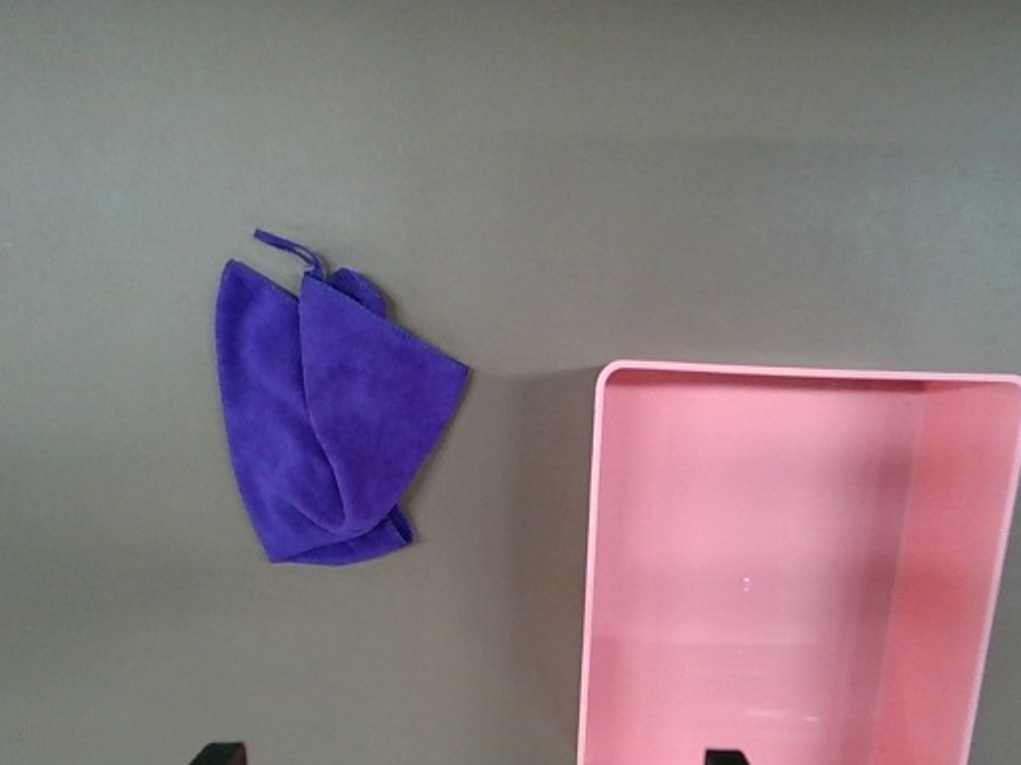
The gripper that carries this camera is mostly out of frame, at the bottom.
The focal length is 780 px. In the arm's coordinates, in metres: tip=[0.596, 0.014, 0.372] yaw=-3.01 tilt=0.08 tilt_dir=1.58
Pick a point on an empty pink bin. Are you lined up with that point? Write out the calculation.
Empty pink bin: at (770, 580)
Where the gripper would land: (518, 463)
Error right in the image ≈ 0.177 m
Error up in the image ≈ -0.086 m
Image right, in the arm's axes = (cos(yaw), sin(yaw)) = (cos(-3.01), sin(-3.01)) = (-0.991, -0.131)
Image up, in the arm's axes = (-sin(yaw), cos(yaw)) = (0.131, -0.991)
Move = error right × image right + error up × image up = 0.177 × (-0.991, -0.131) + (-0.086) × (0.131, -0.991) = (-0.187, 0.062) m
Target = tip + move = (0.596, 0.014) + (-0.187, 0.062) = (0.409, 0.076) m
Distance to move = √((-0.187)² + 0.062²) = 0.197 m
Lined up (within 0.02 m)? 0.197 ≥ 0.02, so no
